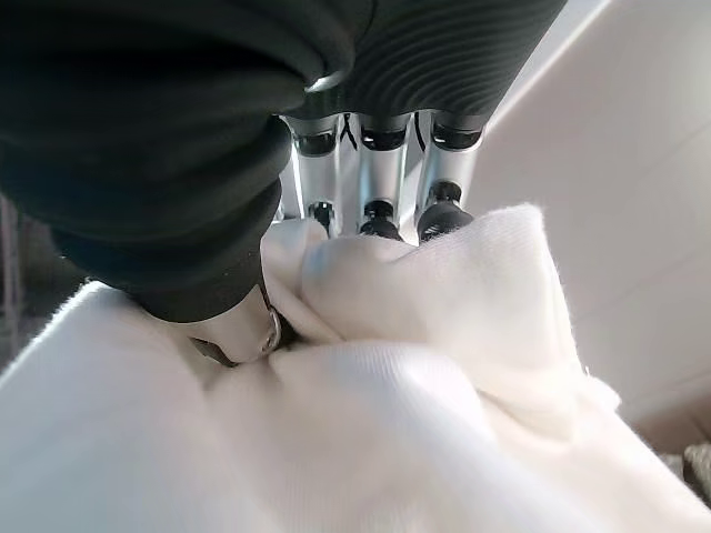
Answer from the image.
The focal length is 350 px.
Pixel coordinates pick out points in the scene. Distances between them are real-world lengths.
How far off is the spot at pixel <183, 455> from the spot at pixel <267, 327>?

33 millimetres.

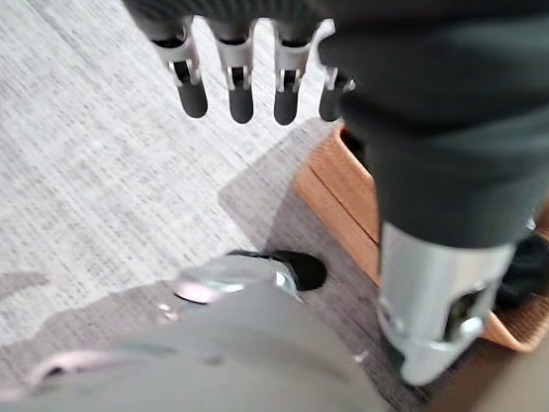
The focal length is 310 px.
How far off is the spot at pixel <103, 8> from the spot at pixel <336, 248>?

798 millimetres.

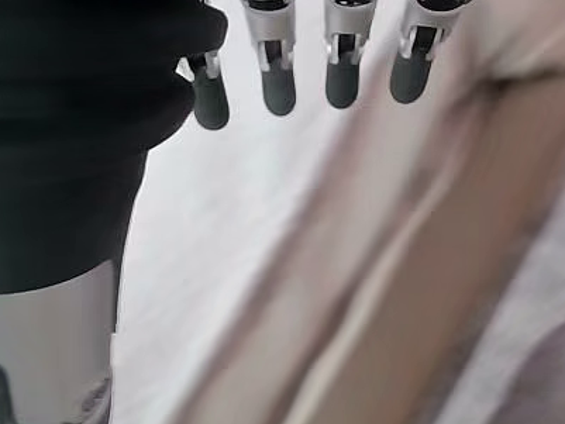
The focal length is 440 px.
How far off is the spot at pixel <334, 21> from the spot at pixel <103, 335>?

112 millimetres.

